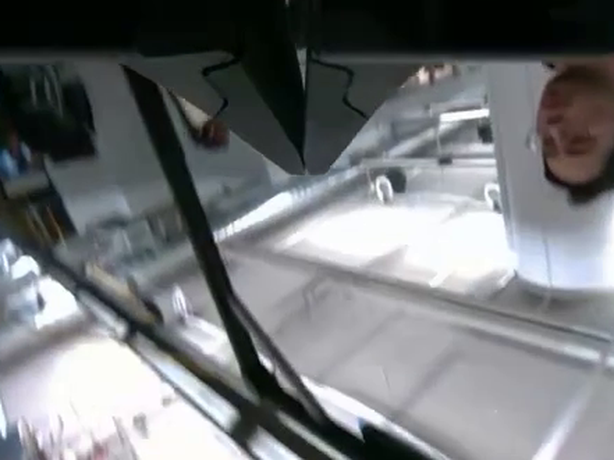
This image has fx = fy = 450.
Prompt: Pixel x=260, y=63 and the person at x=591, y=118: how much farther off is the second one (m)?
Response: 0.65 metres.

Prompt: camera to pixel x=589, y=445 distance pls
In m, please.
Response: 1.93 metres.

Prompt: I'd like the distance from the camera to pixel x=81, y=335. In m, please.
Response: 4.19 metres.

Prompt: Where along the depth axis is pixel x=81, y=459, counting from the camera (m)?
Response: 2.92 metres.

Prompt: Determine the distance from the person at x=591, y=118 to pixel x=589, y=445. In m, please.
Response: 1.86 metres.

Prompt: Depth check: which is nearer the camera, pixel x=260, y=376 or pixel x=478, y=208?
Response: Pixel x=260, y=376.

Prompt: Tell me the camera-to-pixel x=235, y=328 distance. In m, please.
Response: 0.97 metres.

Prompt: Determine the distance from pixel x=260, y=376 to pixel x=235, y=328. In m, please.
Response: 0.13 metres.

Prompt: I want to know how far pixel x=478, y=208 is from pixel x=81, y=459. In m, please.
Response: 3.82 metres.

